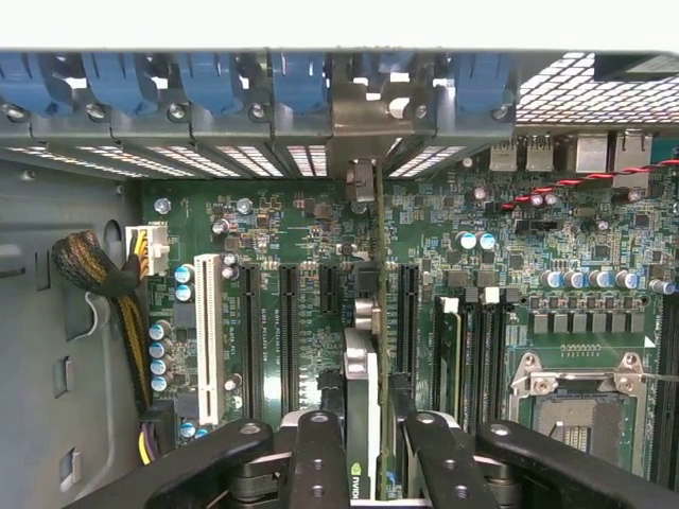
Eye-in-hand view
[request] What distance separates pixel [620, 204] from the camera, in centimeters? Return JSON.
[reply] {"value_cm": 21.5}
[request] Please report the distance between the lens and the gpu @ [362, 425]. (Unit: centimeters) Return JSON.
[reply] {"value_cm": 13.8}
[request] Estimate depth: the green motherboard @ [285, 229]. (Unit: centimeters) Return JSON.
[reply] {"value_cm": 21.6}
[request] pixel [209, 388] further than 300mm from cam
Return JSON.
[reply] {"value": false}
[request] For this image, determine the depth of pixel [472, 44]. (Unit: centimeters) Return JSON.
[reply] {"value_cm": 6.4}
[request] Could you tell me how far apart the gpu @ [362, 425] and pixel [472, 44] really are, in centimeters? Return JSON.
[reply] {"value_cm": 11.6}
